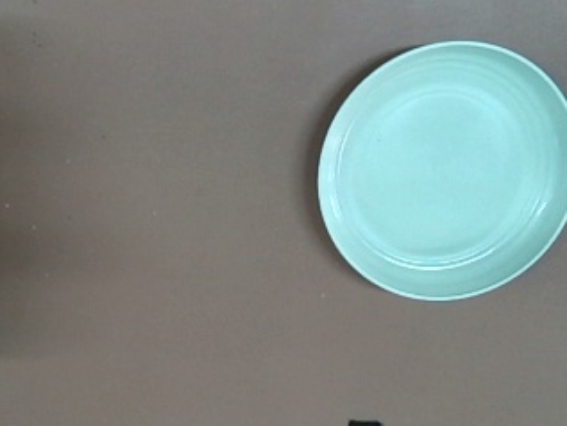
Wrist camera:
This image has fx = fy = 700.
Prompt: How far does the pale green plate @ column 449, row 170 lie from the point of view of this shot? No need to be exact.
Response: 55 centimetres

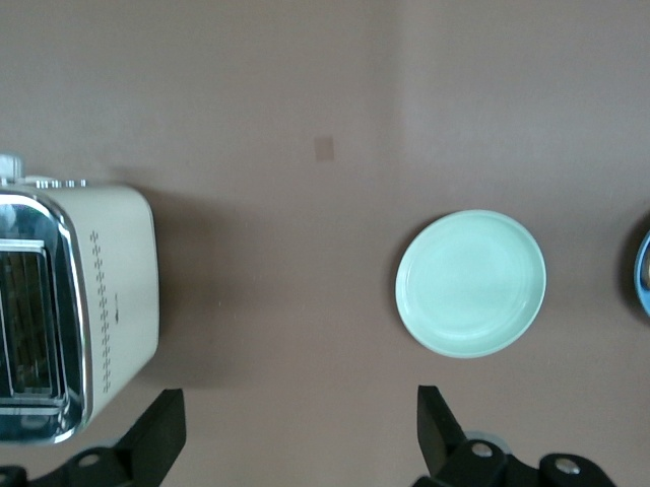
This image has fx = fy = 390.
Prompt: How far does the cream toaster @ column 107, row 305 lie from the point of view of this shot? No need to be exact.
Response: 39 centimetres

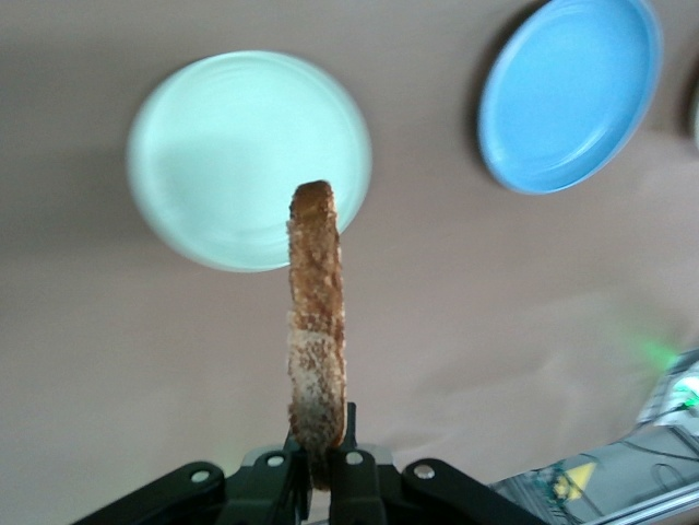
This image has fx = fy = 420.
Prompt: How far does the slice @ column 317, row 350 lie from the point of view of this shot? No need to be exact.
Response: 12 centimetres

